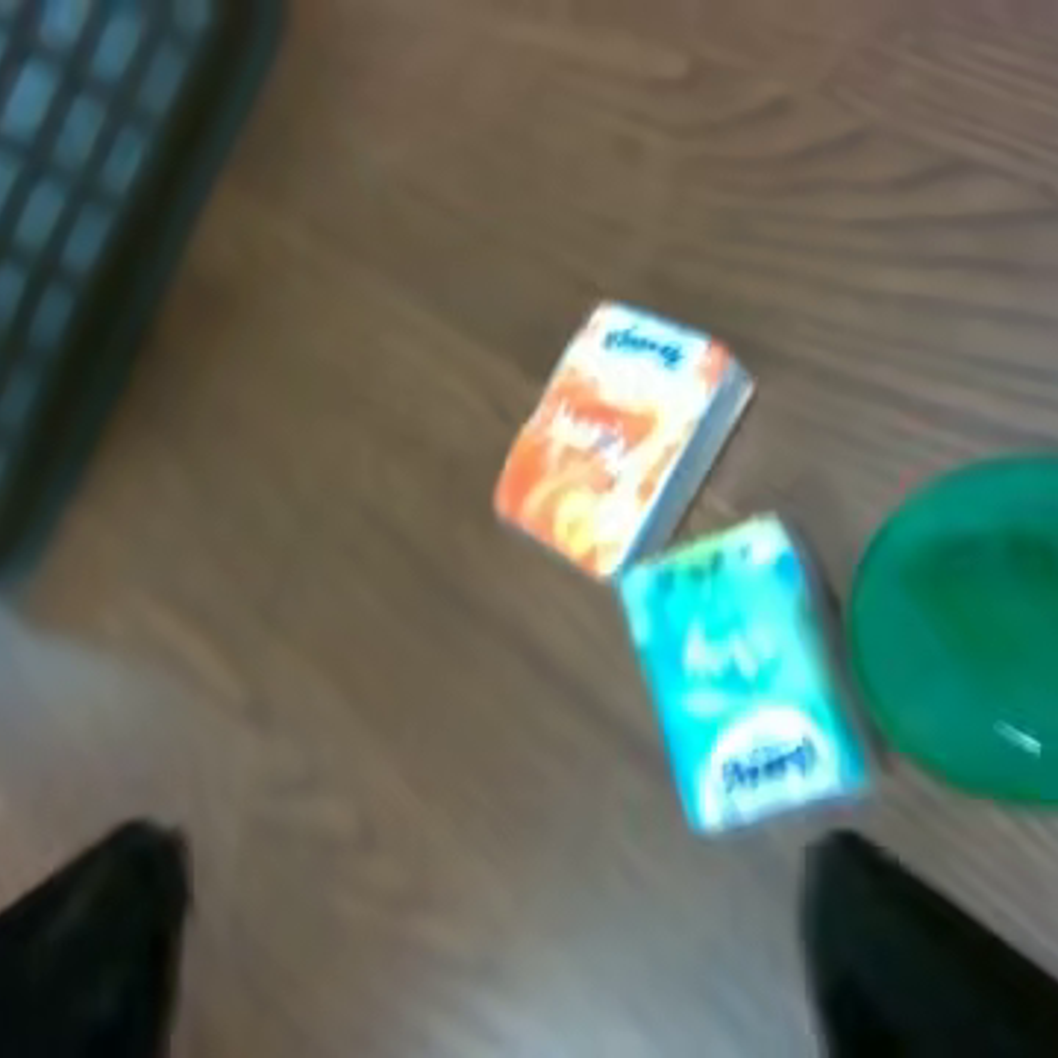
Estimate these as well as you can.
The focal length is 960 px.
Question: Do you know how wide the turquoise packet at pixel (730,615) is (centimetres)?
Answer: 5 cm

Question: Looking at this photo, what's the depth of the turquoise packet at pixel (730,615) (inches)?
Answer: 10 in

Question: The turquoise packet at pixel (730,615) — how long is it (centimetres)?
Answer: 7 cm

